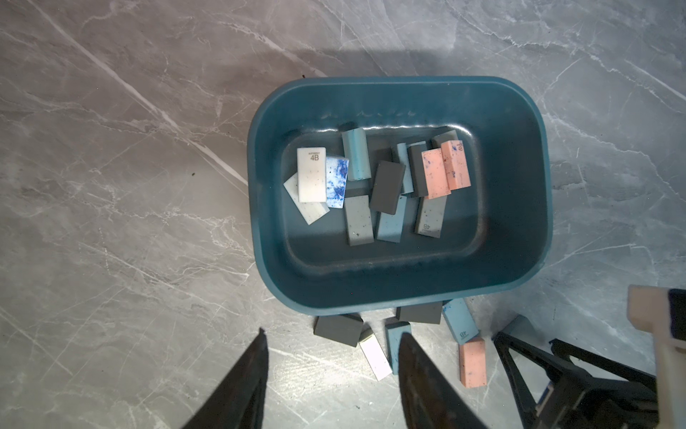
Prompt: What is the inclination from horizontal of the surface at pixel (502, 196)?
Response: ~84°

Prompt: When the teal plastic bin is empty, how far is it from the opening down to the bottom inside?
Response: ~6.2 centimeters

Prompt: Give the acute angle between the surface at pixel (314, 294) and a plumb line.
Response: ~7°

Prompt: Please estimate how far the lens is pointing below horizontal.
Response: ~81°

